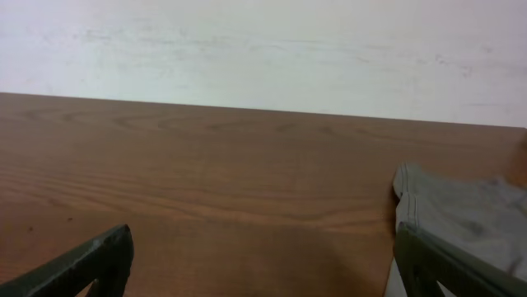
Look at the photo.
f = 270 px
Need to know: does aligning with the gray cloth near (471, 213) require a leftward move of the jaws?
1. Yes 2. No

2

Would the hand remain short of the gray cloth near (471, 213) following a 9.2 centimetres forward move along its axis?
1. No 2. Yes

2

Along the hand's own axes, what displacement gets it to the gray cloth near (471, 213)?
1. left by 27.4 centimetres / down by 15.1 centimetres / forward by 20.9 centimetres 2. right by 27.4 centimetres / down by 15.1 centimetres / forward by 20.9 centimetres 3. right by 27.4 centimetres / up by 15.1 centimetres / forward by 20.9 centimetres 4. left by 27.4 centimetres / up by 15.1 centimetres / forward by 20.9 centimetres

2

